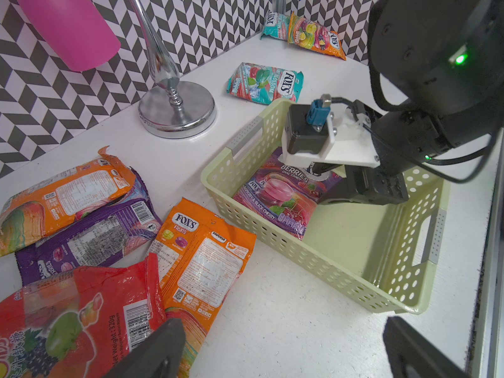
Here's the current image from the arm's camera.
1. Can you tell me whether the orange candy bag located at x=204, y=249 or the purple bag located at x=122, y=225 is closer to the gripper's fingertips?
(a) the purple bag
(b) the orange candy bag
(b) the orange candy bag
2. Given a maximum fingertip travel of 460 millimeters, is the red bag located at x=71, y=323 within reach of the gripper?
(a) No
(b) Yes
(b) Yes
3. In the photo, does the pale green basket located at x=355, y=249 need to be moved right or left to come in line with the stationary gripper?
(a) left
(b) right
(a) left
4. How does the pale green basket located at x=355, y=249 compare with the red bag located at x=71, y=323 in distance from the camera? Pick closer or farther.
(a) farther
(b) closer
(a) farther
